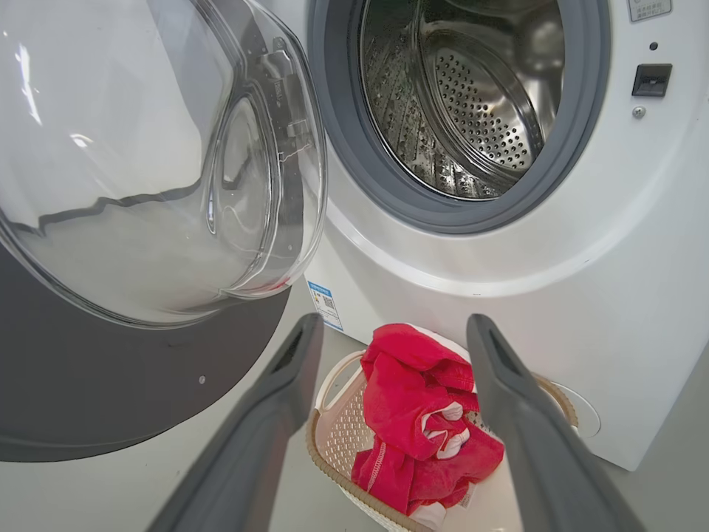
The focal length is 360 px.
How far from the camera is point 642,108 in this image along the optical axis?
9.74 inches

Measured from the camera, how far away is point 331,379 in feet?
1.526

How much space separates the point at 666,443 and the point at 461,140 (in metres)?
0.571

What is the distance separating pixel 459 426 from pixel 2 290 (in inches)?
16.69

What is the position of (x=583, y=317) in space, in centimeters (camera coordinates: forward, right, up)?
(35.1, 23.1, -5.2)

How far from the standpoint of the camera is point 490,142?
26.13 inches

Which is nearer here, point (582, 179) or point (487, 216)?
point (582, 179)

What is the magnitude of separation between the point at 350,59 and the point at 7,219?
40.0cm

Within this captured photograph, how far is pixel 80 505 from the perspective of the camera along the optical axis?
0.557 m

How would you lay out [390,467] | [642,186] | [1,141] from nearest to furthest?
[1,141]
[642,186]
[390,467]

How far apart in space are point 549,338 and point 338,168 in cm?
34.1

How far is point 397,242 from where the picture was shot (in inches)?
19.90

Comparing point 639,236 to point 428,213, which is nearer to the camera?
point 639,236

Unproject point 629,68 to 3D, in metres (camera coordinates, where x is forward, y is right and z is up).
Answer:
(0.243, 0.198, 0.143)

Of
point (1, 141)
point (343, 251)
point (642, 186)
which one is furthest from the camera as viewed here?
point (343, 251)

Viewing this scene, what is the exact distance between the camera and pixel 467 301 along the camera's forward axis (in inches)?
17.62

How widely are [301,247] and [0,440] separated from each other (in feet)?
0.741

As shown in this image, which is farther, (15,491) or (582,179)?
(15,491)

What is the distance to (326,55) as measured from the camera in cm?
42.9

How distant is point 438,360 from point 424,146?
380 millimetres

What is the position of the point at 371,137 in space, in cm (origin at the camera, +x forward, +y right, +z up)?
(50.5, 2.3, 17.9)

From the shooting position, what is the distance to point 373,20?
46.6 cm

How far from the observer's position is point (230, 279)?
11.14 inches
